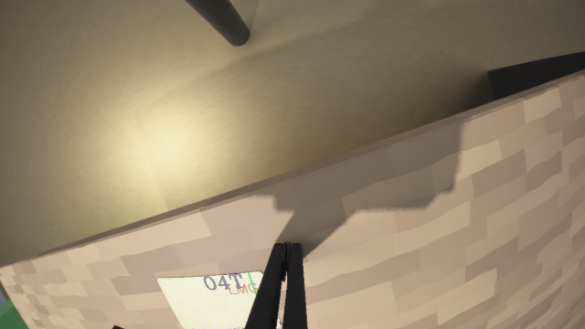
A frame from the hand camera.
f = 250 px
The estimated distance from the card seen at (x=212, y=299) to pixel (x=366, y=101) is 33 inches.
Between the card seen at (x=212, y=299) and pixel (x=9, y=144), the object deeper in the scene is pixel (x=9, y=144).
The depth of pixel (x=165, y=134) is 37 inches.
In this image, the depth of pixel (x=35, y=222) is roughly 43 inches.
